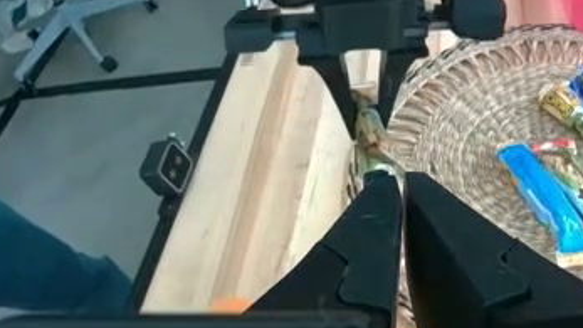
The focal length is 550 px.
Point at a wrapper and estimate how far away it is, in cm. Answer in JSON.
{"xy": [535, 180], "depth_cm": 46.5}
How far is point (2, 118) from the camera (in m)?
2.323
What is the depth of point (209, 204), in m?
0.582
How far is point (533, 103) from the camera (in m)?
0.550
